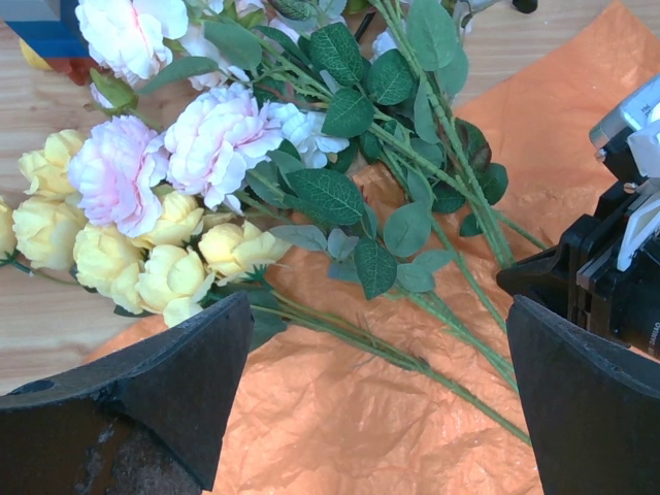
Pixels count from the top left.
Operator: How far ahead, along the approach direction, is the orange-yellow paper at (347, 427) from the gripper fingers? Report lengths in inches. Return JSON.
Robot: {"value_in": 0.9}
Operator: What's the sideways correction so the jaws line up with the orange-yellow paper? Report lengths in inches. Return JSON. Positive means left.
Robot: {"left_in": 1.0}
